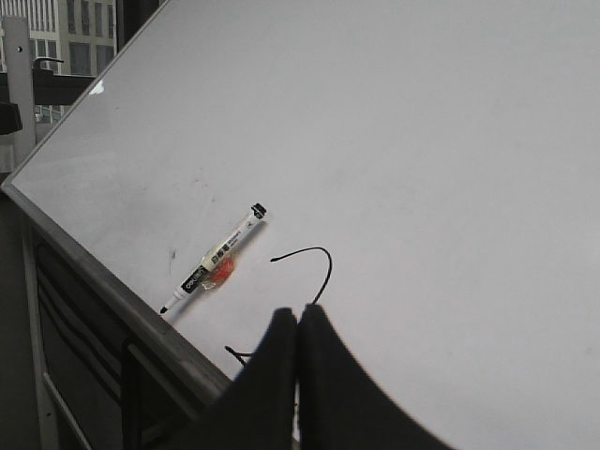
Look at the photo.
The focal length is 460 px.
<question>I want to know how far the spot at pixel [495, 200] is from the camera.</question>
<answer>From where the picture was taken, the spot at pixel [495, 200] is about 34.2 centimeters away.</answer>
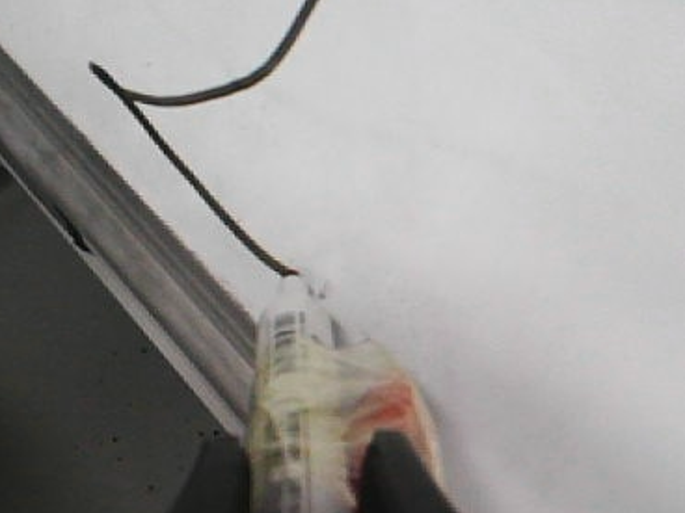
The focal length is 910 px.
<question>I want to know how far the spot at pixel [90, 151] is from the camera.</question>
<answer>From where the picture was taken, the spot at pixel [90, 151] is about 23.6 centimeters away.</answer>
